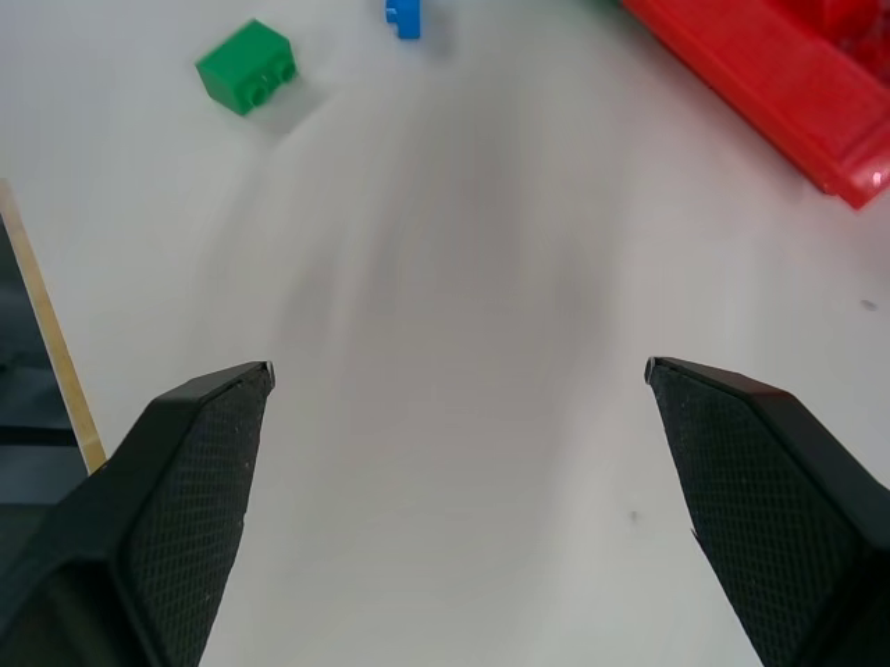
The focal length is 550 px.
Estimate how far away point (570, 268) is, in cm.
18.9
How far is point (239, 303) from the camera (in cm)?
18.2
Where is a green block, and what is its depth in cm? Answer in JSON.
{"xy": [246, 66], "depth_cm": 20.2}
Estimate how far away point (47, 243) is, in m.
0.191
